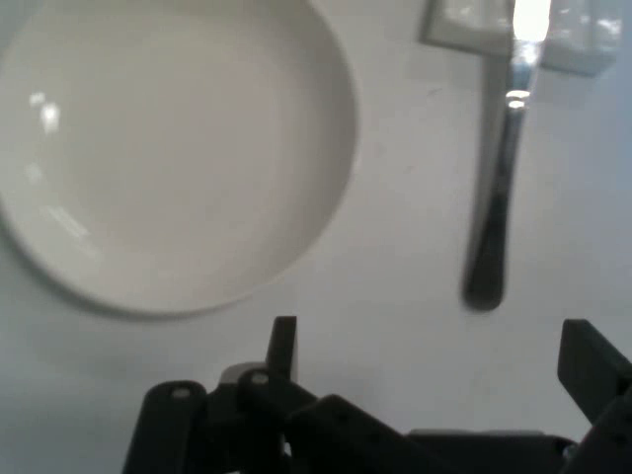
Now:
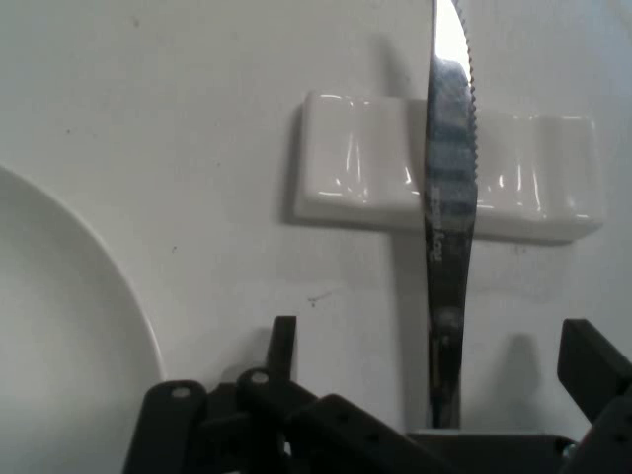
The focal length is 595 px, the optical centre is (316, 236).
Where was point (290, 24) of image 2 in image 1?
out of view
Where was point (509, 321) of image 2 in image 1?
[551, 118]
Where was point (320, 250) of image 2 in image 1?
[439, 61]
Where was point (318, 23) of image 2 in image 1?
out of view
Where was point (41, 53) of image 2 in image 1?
out of view
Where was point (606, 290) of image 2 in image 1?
[615, 108]
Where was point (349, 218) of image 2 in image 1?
[460, 41]
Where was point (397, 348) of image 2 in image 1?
[481, 126]
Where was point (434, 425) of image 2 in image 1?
[500, 168]
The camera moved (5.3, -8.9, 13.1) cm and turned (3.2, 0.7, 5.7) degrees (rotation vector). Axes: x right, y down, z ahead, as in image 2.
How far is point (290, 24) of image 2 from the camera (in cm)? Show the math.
Same point in image 1: out of view, so can't triangulate
Depth by eye ≈ 22.2 cm
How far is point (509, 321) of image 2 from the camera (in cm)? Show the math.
Same point in image 1: (551, 118)
Lens distortion: small
With the camera's turn undone = (551, 118) rotated by (-3.2, -0.7, -5.7) degrees = (529, 131)
Disparity in y = 131 - 321 = -190 px
Pixels from centre = 131 - 236 = -105 px
Depth = (focal length · move down - pixels from centre · move ahead) / disparity = (595 · (-8.9) - (-105) · 13.1) / (-190) = (-5295.5 - (-1375.5)) / (-190) = -3920 / (-190) = 20.6 cm
